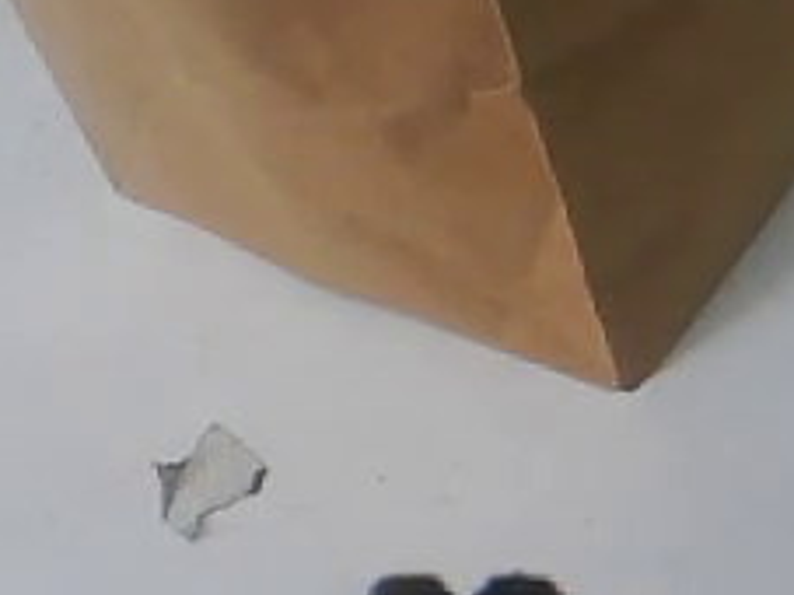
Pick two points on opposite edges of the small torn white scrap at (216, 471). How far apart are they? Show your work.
Physical size ≈ 2.0 cm
Edges: (163, 514), (247, 446)
Apparent size = √((247 - 163)² + (514 - 446)²) = 108 px
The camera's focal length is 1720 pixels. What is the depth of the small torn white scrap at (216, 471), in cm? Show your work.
Distance = focal length · physical size / apparent size = 1720 · 2.0 / 108 = 31.9 cm
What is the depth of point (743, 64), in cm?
29.7
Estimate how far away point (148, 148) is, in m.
0.349
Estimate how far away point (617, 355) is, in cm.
30.2
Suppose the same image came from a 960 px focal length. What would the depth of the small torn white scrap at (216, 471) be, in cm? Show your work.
Distance = focal length · physical size / apparent size = 960 · 2.0 / 108 = 17.8 cm
